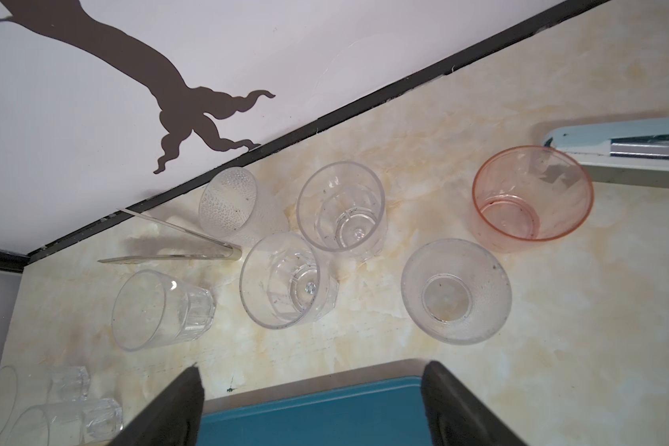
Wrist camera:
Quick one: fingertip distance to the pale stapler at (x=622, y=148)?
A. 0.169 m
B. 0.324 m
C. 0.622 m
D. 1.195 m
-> B
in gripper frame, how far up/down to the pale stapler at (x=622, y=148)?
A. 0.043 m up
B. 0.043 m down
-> A
